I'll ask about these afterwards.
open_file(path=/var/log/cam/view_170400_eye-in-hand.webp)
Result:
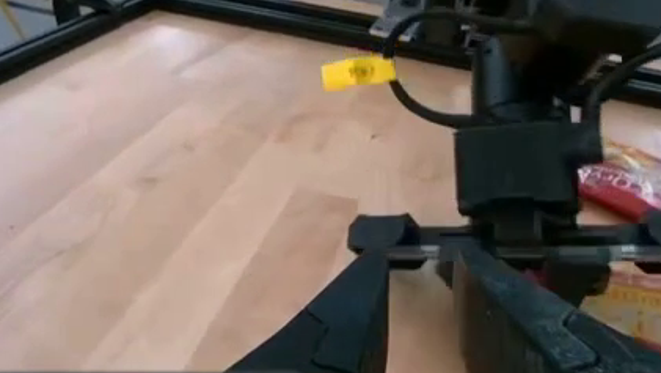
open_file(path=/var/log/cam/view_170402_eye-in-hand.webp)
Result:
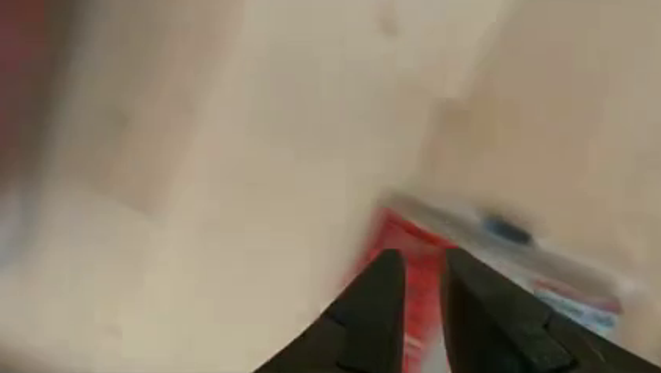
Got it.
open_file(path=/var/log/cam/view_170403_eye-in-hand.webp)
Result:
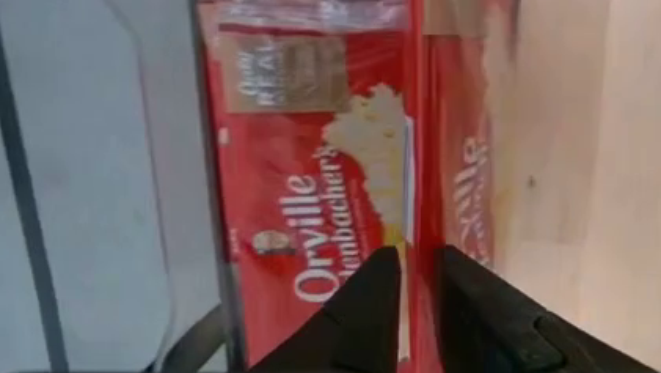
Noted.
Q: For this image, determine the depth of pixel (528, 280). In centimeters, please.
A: 28.8
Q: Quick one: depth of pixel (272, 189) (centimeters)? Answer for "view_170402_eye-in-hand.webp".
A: 21.1
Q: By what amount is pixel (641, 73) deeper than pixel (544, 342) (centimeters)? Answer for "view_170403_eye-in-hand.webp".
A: 18.0
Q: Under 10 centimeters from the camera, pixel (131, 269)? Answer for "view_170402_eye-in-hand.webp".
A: no
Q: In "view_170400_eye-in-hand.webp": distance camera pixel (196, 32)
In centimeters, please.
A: 60.7
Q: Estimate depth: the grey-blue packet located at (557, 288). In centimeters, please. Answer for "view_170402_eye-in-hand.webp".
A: 20.2
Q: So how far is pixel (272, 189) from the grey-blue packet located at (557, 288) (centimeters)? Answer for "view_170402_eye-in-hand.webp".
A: 12.4
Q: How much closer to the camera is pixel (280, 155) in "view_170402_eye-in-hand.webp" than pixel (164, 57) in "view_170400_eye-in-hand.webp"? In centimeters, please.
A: 33.7
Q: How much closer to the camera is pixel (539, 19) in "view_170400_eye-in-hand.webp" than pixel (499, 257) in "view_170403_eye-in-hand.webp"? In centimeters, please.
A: 8.0
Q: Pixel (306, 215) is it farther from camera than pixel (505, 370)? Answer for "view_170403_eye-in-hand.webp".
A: yes
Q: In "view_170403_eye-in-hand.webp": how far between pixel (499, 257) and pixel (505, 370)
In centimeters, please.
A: 23.9
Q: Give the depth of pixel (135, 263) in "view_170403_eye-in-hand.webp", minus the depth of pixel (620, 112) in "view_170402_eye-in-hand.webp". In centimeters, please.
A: 129.3
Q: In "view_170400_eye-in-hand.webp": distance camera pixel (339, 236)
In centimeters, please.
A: 33.8
